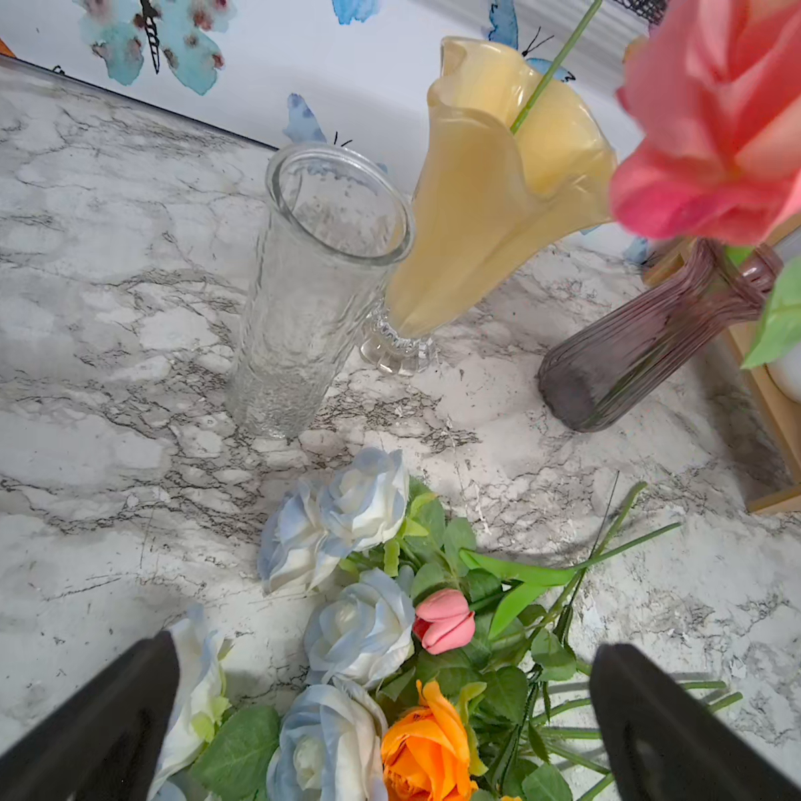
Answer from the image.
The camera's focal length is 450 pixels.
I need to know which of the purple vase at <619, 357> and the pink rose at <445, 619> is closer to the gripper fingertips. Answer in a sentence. From the fingertips, the nearer of the purple vase at <619, 357> and the pink rose at <445, 619> is the pink rose.
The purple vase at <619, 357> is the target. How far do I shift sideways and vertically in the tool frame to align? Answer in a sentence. The alignment correction needed for the purple vase at <619, 357> in the gripper's own frame is 220 millimeters right and 61 millimeters down.
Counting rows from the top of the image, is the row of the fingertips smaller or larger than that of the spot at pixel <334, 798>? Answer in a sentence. The row number is smaller for the fingertips.
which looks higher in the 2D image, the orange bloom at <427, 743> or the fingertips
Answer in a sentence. The fingertips are higher in the 2D image.
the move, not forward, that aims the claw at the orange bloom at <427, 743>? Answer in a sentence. To center the orange bloom at <427, 743> on the tool axis, the gripper moves 23 millimeters right and 163 millimeters down.
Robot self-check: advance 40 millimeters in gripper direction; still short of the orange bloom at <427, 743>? Yes
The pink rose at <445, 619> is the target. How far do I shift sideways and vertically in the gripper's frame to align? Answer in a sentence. To line the gripper up with the pink rose at <445, 619> in its own frame, it should move 40 millimeters right and 152 millimeters down.
